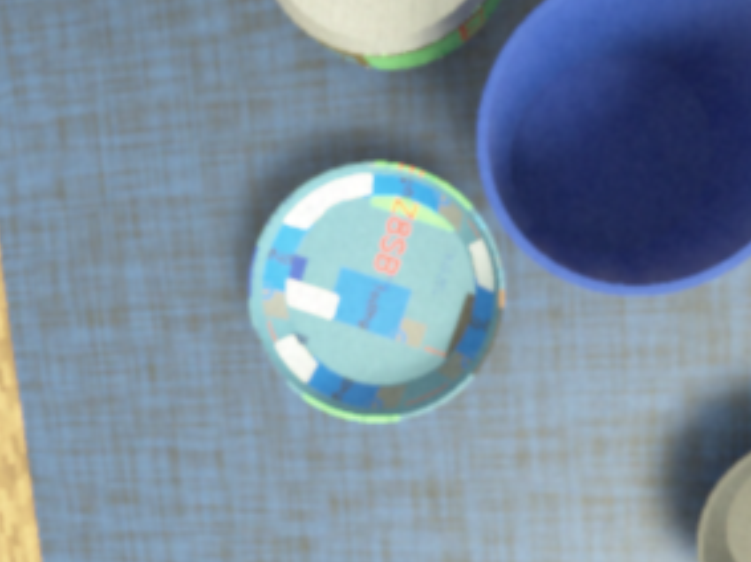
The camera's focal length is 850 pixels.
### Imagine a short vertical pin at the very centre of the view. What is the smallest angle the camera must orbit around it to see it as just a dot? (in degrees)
10

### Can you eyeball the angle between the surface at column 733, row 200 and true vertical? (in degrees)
5

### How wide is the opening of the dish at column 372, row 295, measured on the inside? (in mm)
89

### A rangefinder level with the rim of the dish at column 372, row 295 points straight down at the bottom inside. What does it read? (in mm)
16

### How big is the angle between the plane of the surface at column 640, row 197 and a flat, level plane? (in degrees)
0

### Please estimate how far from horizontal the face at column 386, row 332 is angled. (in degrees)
0

